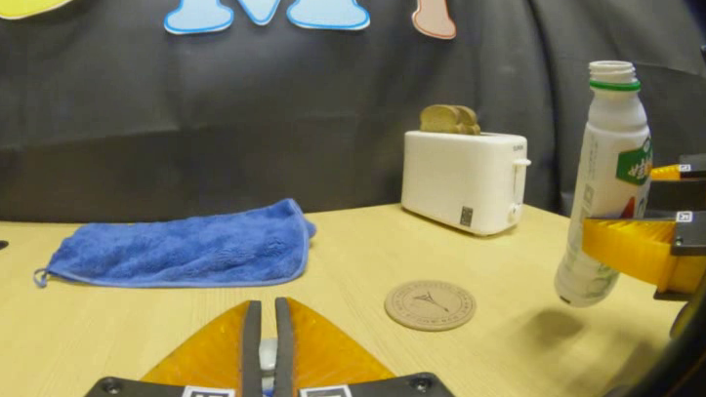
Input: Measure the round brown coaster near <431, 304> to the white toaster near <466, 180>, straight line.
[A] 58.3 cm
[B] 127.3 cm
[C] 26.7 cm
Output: C
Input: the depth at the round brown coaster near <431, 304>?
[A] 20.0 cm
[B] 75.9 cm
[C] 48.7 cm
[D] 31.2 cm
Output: D
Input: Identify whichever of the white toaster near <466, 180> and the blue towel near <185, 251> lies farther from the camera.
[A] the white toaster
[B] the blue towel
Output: A
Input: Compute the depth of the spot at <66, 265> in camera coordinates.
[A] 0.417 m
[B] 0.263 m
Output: B
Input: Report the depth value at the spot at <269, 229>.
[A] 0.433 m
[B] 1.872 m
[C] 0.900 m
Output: A
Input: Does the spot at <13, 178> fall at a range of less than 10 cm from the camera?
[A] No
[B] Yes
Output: A
